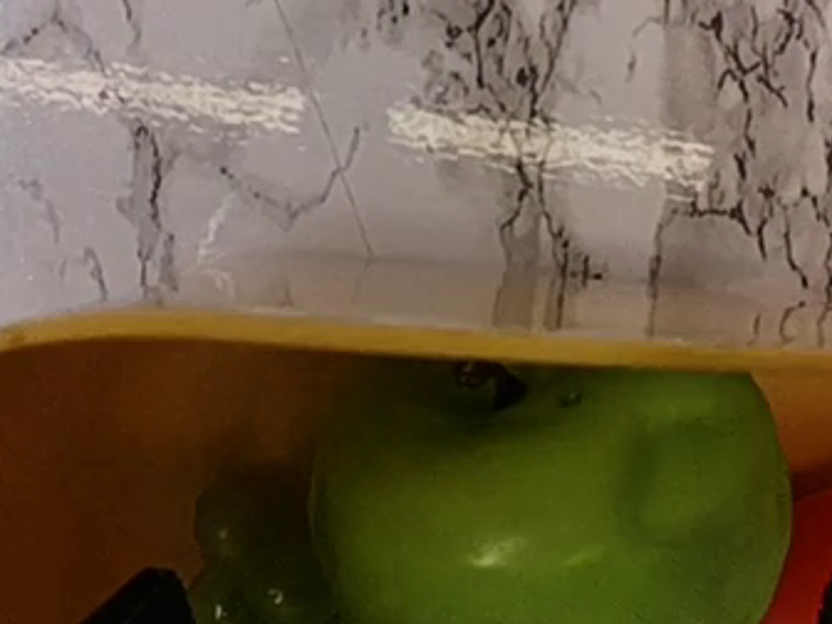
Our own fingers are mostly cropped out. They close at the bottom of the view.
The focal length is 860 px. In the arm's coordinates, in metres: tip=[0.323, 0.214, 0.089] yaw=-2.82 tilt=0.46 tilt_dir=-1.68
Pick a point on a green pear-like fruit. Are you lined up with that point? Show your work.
Green pear-like fruit: at (553, 558)
Spot straight below the gripper: (496, 608)
Gap right in the picture ≈ 0.006 m
Gap up in the picture ≈ 0.006 m
Picture right, in the arm's axes = (cos(yaw), sin(yaw)) = (cos(-2.82), sin(-2.82)) = (-0.949, -0.316)
Picture up, in the arm's axes = (-sin(yaw), cos(yaw)) = (0.316, -0.949)
Move = gap right * picture right + gap up * picture up = 0.006 * (-0.949, -0.316) + 0.006 * (0.316, -0.949) = (-0.004, -0.008) m
Goal = tip + move = (0.323, 0.214) + (-0.004, -0.008) = (0.319, 0.206) m
Distance to move = sqrt((-0.004)^2 + (-0.008)^2) = 0.009 m
Lined up (within 0.02 m)? 0.009 < 0.02, so yes
